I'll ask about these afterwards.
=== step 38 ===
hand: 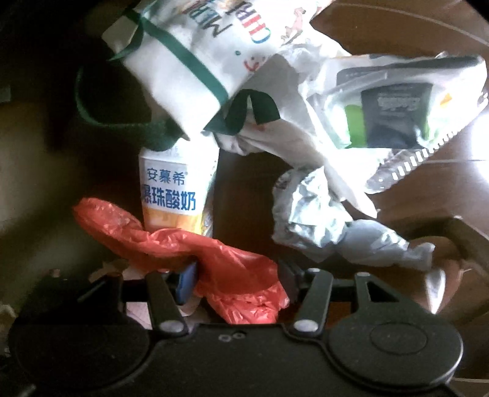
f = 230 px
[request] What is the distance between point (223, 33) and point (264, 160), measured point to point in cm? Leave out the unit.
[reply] 10.6
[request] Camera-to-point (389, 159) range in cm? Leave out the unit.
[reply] 14.5
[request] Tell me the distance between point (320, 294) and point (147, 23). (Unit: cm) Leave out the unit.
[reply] 15.5
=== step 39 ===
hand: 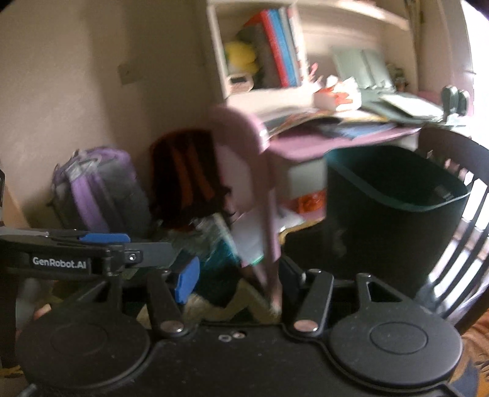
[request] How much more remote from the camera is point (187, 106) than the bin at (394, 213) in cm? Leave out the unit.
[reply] 58.1
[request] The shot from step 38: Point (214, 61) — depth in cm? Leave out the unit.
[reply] 9.4
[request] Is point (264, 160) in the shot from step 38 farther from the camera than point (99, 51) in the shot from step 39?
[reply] no
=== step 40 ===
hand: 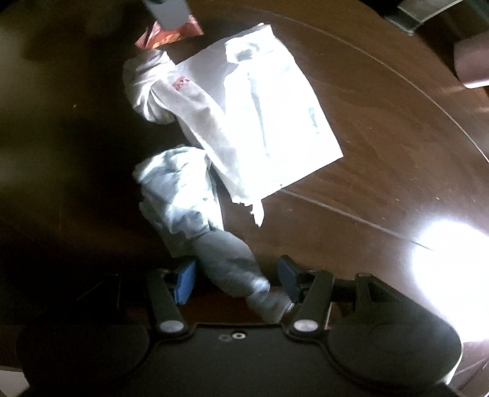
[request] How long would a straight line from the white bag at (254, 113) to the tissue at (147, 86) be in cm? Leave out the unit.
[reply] 7.3
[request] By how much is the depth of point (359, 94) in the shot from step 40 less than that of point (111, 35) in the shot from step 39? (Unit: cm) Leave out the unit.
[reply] 41.5
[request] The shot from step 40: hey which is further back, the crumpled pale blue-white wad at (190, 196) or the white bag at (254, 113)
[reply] white bag
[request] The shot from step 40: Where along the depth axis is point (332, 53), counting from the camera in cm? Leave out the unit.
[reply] 13.7
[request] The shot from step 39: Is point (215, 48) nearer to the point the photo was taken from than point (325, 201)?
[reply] no
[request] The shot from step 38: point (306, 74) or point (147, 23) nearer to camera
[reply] point (147, 23)
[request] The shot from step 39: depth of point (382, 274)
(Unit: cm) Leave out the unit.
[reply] 26.5
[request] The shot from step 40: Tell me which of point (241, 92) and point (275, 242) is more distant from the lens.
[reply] point (275, 242)
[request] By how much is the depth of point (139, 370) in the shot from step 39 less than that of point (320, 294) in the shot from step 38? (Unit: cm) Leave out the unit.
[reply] 3.5
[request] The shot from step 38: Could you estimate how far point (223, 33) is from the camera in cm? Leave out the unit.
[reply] 8.7
